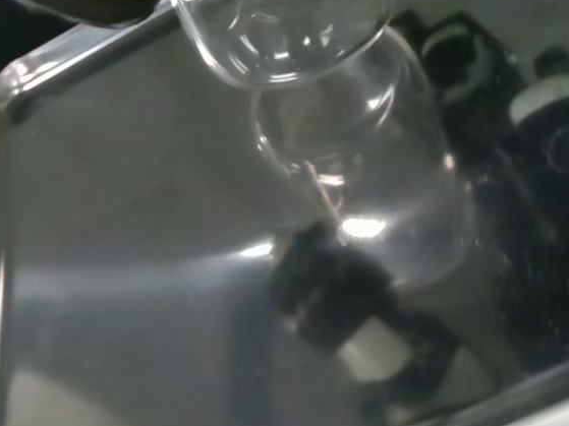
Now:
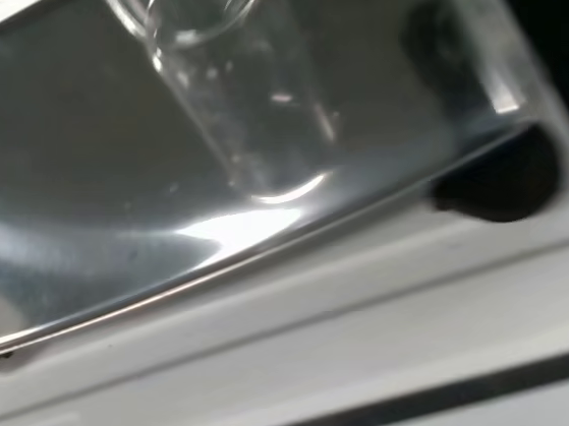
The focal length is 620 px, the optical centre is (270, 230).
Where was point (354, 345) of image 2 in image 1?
out of view
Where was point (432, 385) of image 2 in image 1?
out of view
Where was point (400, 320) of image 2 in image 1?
out of view
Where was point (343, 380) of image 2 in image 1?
out of view
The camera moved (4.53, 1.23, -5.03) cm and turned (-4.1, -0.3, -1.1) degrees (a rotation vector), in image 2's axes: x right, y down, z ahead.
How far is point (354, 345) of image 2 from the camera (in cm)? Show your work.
Match in image 1: out of view, so can't triangulate
Estimated depth ≈ 15.2 cm
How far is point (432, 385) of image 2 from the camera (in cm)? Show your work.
Match in image 1: out of view, so can't triangulate
Estimated depth ≈ 14.3 cm
